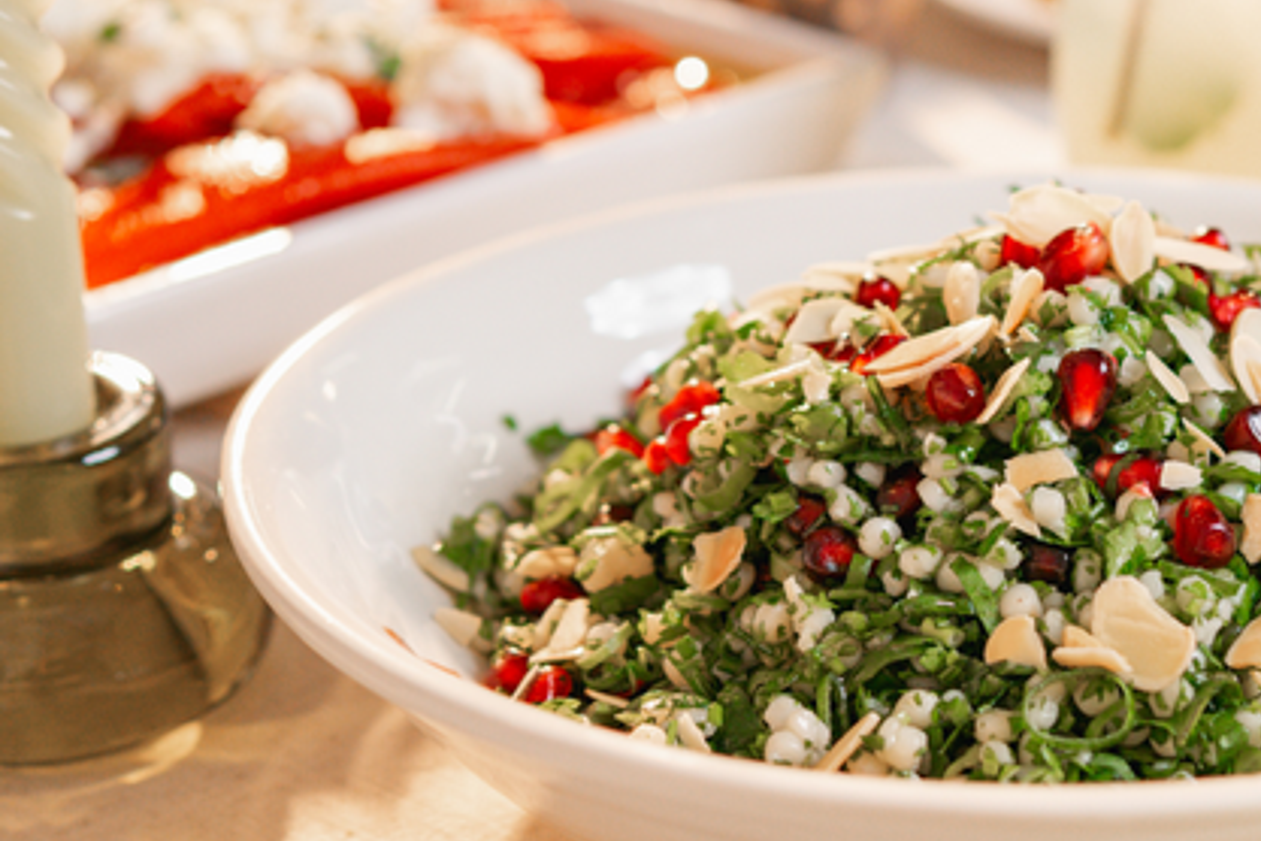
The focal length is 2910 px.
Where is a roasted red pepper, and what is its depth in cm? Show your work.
Position in the image: (255, 189)
Edges: (86, 231), (539, 140)
Span in pixels = √((539 - 86)² + (231 - 140)²) = 462 px
Real span ≈ 10.4 cm
Distance = focal length × real span / span in pixels = 2910 × 10.4 / 462 = 65.5 cm
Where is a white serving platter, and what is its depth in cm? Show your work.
Position in the image: (500, 198)
Edges: (89, 294), (863, 46)
Span in pixels = √((863 - 89)² + (294 - 46)²) = 813 px
Real span ≈ 18.9 cm
Distance = focal length × real span / span in pixels = 2910 × 18.9 / 813 = 67.6 cm
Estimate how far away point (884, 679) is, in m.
0.477
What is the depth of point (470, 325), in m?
0.565
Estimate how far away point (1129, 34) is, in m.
0.657
